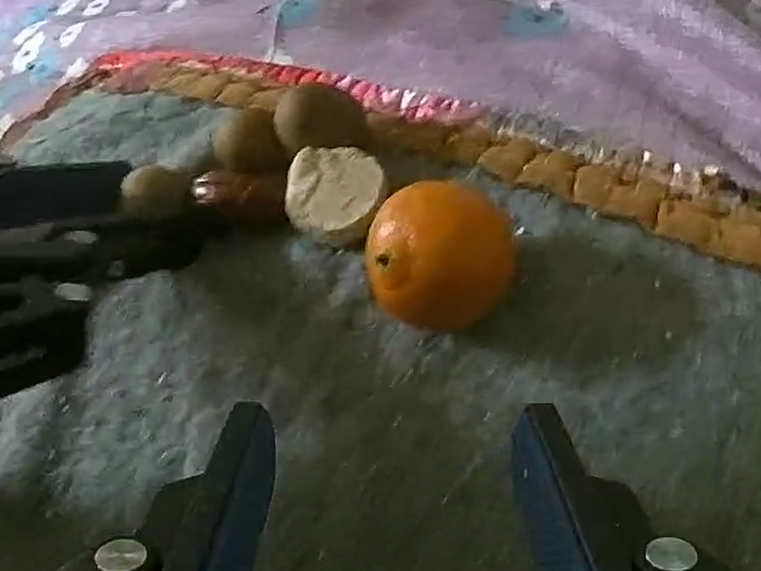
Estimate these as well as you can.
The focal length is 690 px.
The true width of the orange at x=441, y=244 is 3 centimeters.
In camera coordinates, the orange at x=441, y=244 has a depth of 15 centimeters.
